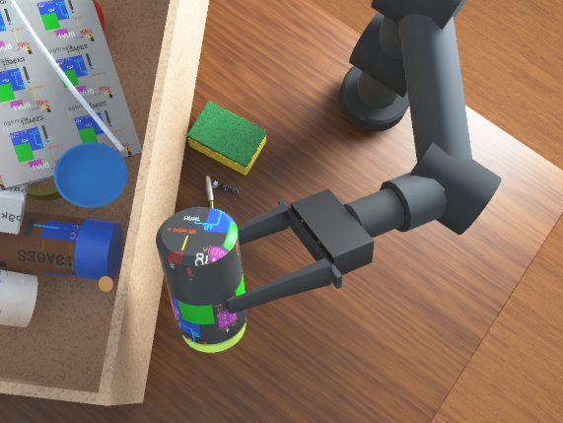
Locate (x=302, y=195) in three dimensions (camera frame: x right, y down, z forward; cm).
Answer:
(2.9, -2.2, 87.9)

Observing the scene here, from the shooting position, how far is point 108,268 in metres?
0.775

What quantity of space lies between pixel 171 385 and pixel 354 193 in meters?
0.357

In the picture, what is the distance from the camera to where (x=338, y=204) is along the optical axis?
0.658 m

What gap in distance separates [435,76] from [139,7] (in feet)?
1.597

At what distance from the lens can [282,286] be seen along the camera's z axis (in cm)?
59.4

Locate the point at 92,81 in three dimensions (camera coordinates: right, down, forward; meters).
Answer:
(-0.229, -0.157, 0.765)

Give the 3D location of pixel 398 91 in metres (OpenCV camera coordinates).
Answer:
(0.146, -0.149, 0.790)

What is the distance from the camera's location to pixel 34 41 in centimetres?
75.4

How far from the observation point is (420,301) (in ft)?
2.780

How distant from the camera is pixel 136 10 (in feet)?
3.086

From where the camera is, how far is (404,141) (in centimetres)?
91.2

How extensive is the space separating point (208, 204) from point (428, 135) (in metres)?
0.327

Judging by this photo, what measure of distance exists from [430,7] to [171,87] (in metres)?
0.294

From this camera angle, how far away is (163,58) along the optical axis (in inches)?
26.79

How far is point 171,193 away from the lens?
812 millimetres
